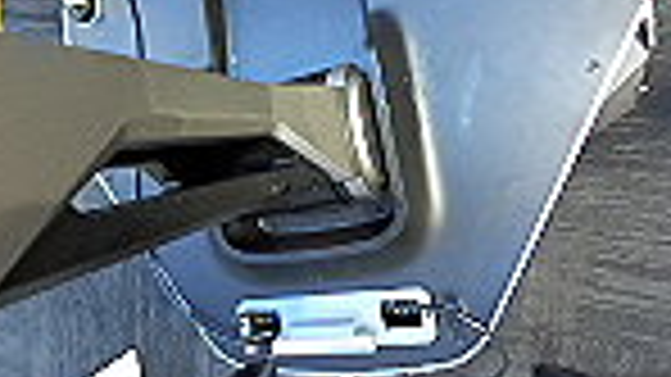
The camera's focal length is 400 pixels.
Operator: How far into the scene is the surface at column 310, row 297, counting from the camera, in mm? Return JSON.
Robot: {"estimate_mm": 440}
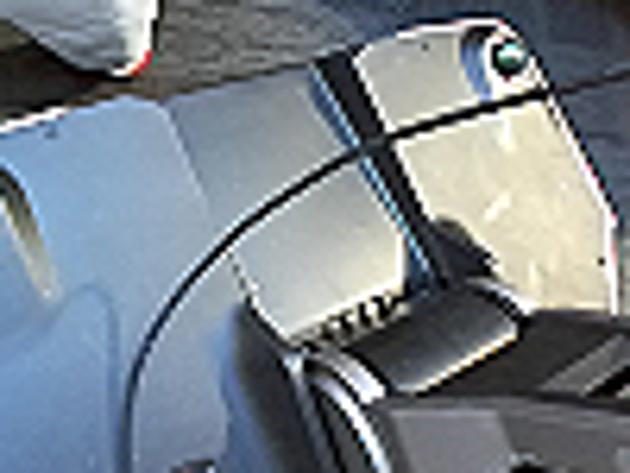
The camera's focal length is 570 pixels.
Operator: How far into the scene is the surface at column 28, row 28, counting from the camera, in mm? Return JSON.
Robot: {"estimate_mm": 547}
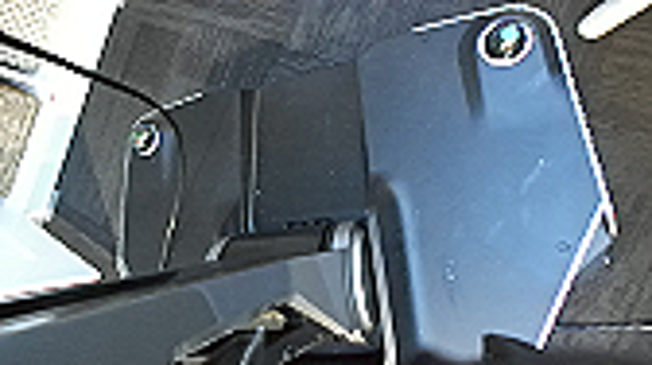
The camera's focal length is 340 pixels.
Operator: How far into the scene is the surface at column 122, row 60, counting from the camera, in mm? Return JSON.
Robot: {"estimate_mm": 1008}
